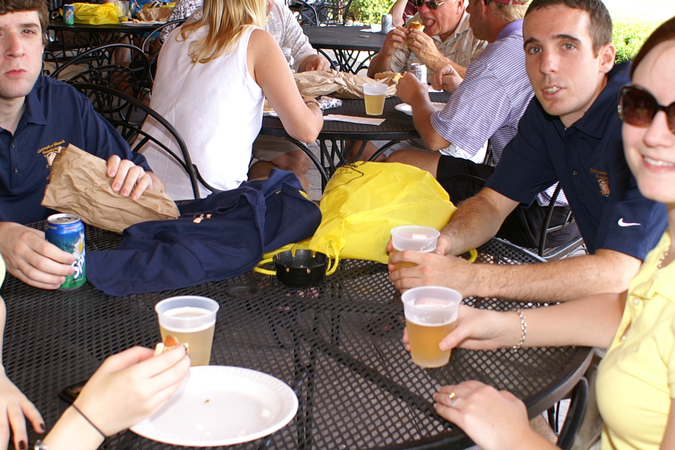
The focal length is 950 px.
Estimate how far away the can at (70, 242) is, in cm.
166.3
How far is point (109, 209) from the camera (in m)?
1.820
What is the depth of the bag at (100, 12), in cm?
643.6
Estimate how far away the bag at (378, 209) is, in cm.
192.7
